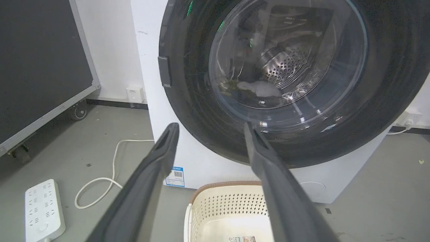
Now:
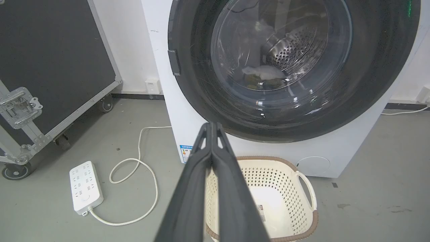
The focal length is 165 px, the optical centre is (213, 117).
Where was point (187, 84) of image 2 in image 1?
[179, 98]
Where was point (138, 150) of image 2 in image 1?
[112, 167]
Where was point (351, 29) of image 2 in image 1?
[365, 51]
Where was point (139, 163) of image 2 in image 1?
[112, 184]
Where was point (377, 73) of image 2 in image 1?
[388, 100]
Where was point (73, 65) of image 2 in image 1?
[42, 65]
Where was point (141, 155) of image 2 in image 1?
[116, 174]
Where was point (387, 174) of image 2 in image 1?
[377, 198]
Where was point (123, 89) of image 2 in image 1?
[100, 95]
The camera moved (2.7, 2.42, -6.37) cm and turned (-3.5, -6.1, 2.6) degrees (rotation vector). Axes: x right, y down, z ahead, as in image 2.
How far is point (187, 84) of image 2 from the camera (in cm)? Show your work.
Same point in image 1: (179, 98)
Lens distortion: small
With the camera's turn undone = (179, 98) rotated by (3.5, 6.1, -2.6) degrees = (196, 89)
Parallax in x = 196 - 187 = 9 px, too small to triangulate
Depth by eye ≈ 43.2 cm
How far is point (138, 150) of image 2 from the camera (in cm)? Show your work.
Same point in image 1: (112, 167)
Lens distortion: small
With the camera's turn undone = (112, 167) rotated by (3.5, 6.1, -2.6) degrees = (138, 158)
Parallax in y = 158 - 150 = 8 px, too small to triangulate
Depth by eye ≈ 80.7 cm
